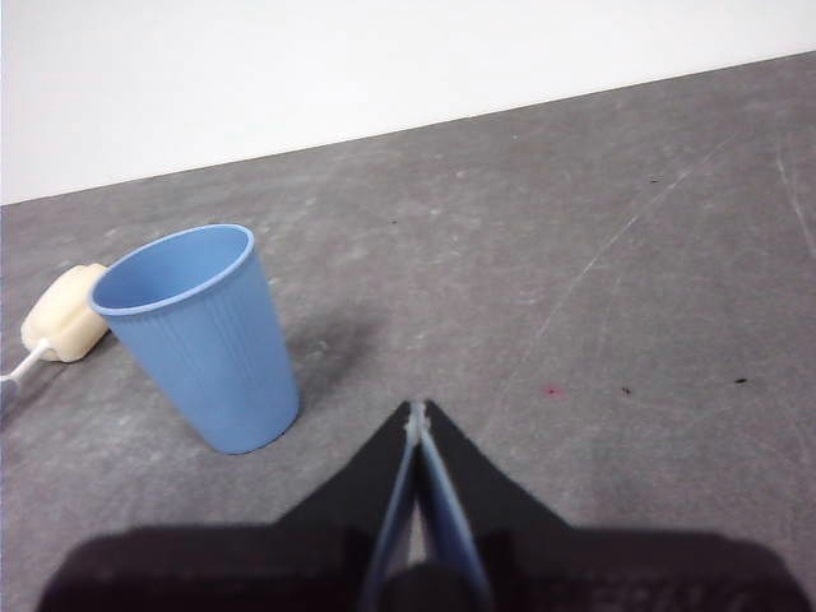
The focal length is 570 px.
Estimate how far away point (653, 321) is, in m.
0.326
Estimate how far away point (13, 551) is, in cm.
29.2
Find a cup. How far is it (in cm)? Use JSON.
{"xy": [202, 334], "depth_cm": 26.4}
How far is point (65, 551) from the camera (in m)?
0.285
